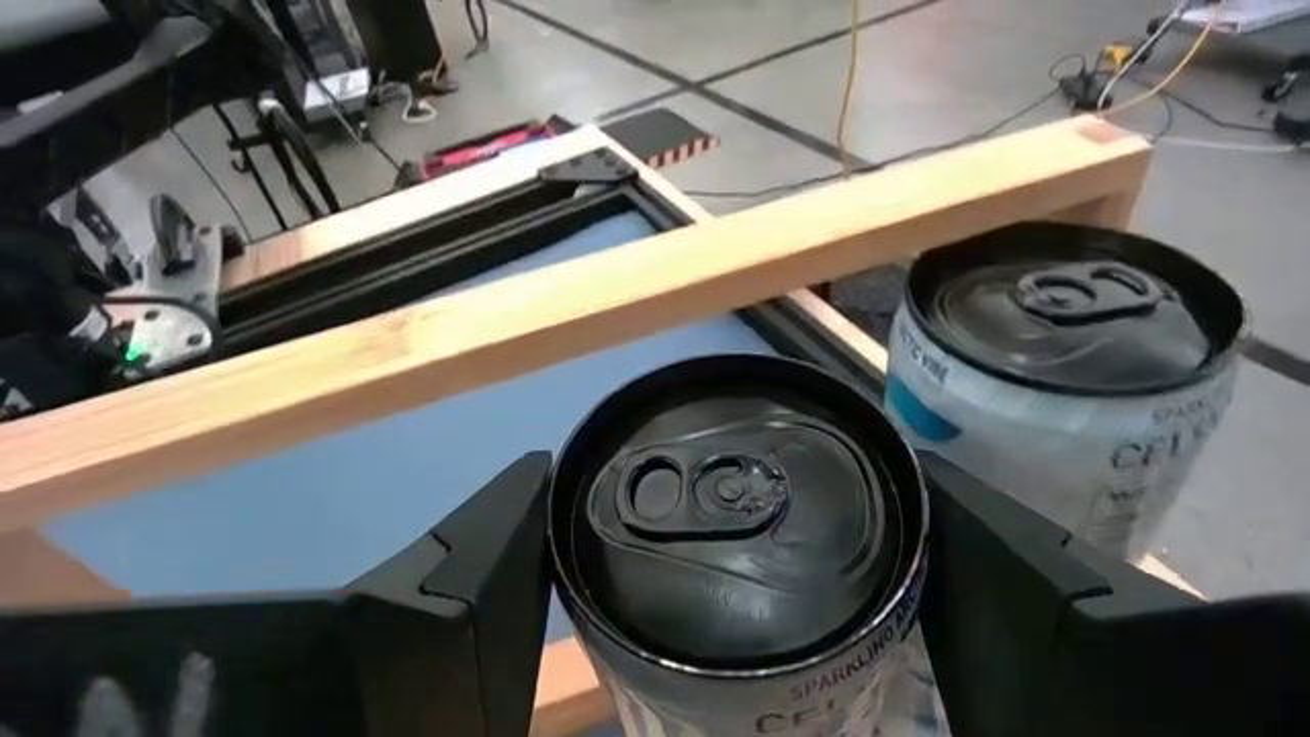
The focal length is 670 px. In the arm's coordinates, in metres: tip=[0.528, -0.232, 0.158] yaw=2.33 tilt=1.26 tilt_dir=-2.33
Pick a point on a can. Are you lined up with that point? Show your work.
Can: at (731, 537)
Where the gripper would land, going straight down: (725, 484)
Error right in the image ≈ 0.000 m
Error up in the image ≈ -0.021 m
Image right, in the arm's axes = (cos(yaw), sin(yaw)) = (cos(2.33), sin(2.33)) = (-0.688, 0.725)
Image up, in the arm's axes = (-sin(yaw), cos(yaw)) = (-0.725, -0.688)
Move = error right · image right + error up · image up = 0.000 · (-0.688, 0.725) + (-0.021) · (-0.725, -0.688) = (0.015, 0.014) m
Target = tip + move = (0.528, -0.232) + (0.015, 0.014) = (0.543, -0.218) m
Distance to move = √(0.015² + 0.014²) = 0.021 m
Lined up (within 0.02 m)? 0.021 ≥ 0.02, so no
